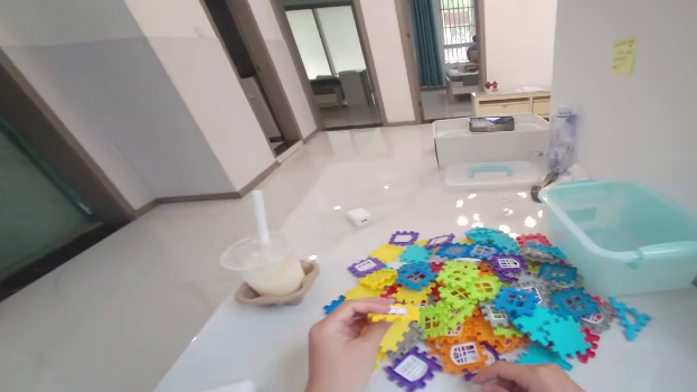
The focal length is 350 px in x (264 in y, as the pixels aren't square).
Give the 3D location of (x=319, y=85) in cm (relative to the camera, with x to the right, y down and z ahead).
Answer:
(-46.0, -288.5, 723.6)

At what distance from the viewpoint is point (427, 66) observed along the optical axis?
274.95 inches

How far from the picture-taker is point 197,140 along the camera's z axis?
2.82 metres

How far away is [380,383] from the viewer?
398 mm

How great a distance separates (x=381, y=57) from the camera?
4014 mm

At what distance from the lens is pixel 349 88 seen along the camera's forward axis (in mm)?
7215

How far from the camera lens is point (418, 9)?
6.04 meters

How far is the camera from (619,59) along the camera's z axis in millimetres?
505

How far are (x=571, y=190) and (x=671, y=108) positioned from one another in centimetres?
25.0

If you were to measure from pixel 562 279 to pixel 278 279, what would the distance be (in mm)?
412

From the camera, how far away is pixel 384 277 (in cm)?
55.0

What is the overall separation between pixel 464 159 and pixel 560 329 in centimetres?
75.7

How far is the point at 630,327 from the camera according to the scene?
1.149 feet

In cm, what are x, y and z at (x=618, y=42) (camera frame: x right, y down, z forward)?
(46.3, -35.4, 49.5)

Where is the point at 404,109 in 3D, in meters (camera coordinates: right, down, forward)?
(0.733, -1.422, 4.263)
